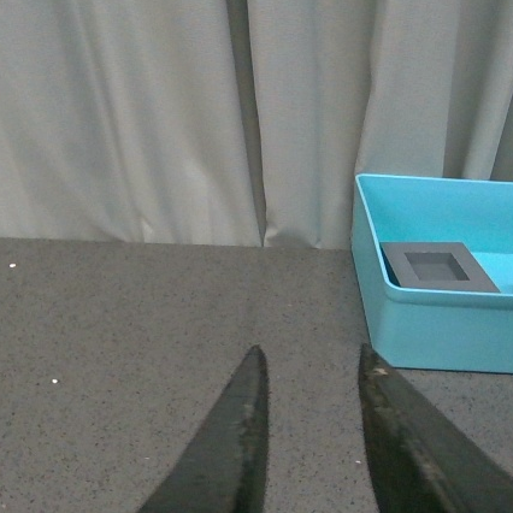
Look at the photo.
How far should the end effector advance along its axis to be level with the blue box at x=512, y=330?

approx. 265 millimetres

Sideways move to line up with the blue box at x=512, y=330, please.

218 millimetres right

